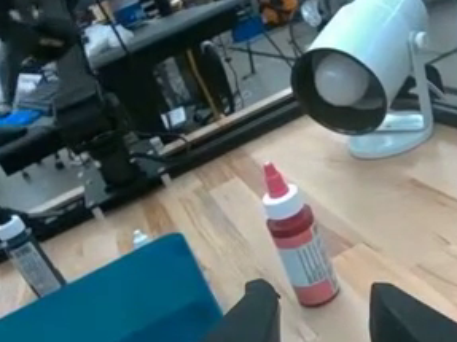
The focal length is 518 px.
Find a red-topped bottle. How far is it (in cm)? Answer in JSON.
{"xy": [298, 248], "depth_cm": 37.8}
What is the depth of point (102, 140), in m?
0.725
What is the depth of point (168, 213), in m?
0.661
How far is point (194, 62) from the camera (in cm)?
183.9
